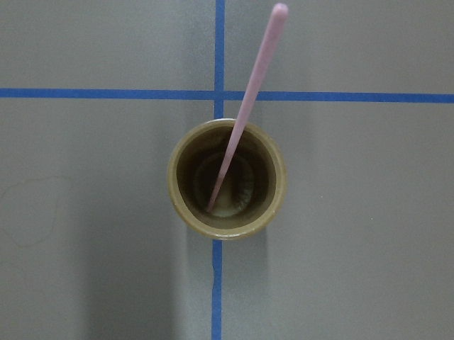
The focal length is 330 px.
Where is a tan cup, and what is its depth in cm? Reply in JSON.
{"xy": [266, 205], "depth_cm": 23.5}
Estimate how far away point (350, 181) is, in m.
0.352
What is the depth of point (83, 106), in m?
0.349
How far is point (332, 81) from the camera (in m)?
0.358
